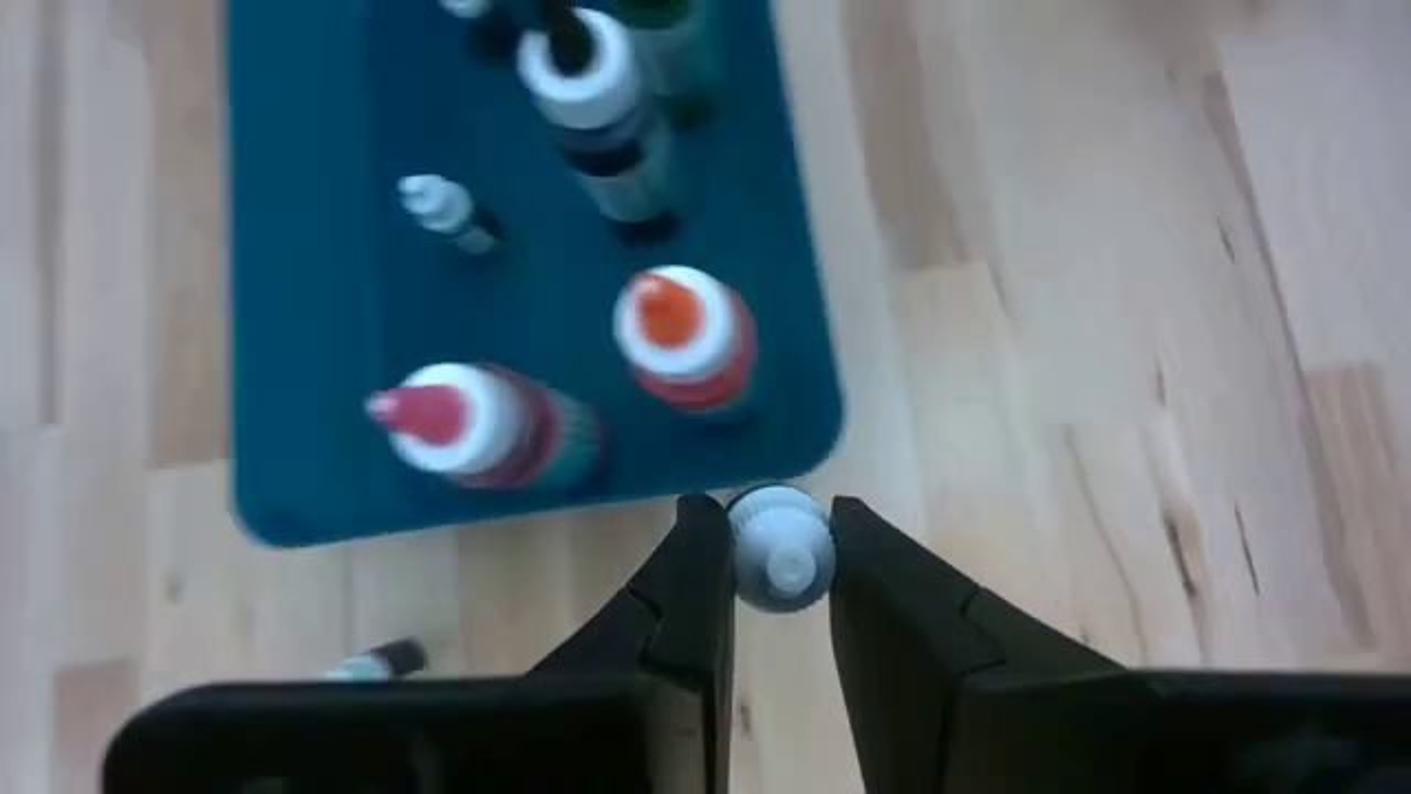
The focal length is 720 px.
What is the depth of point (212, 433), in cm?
29.4
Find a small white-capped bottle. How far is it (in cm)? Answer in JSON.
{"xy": [437, 201], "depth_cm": 24.6}
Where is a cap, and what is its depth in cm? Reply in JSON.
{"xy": [673, 316], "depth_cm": 16.6}
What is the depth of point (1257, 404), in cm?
24.0
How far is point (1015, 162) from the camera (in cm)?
26.4
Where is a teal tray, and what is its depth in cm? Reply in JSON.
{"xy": [369, 102], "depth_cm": 30.5}
